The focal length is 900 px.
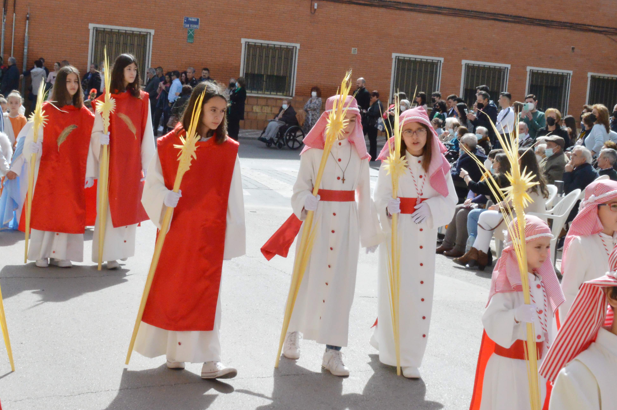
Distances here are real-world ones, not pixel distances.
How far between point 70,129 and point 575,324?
7.42 metres

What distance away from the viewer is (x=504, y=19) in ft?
96.7

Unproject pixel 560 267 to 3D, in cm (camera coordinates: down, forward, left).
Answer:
(70, 1016, -283)

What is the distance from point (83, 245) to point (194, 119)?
15.5 ft

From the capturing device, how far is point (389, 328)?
651 cm

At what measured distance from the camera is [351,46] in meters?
28.0

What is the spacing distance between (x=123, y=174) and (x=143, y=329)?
3516 mm

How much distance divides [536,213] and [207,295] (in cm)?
572

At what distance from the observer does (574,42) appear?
30386 millimetres

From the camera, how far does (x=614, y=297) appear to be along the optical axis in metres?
2.78

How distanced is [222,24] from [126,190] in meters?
17.9

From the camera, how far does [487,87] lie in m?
29.6

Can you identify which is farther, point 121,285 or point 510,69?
point 510,69

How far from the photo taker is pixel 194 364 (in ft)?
21.3

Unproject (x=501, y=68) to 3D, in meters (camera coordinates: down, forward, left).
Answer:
(-4.52, 29.85, -6.39)

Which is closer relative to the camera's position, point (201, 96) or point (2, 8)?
point (201, 96)

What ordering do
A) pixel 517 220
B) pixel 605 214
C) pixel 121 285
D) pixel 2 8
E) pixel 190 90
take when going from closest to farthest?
1. pixel 517 220
2. pixel 605 214
3. pixel 121 285
4. pixel 190 90
5. pixel 2 8

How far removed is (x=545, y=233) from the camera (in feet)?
15.2

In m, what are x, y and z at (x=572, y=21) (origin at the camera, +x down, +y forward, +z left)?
(-6.18, 30.30, -8.88)

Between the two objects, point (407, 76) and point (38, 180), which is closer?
point (38, 180)

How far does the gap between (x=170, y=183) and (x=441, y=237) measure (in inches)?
292

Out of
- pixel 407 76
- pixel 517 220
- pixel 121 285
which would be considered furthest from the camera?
pixel 407 76

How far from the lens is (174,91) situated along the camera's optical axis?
77.7ft
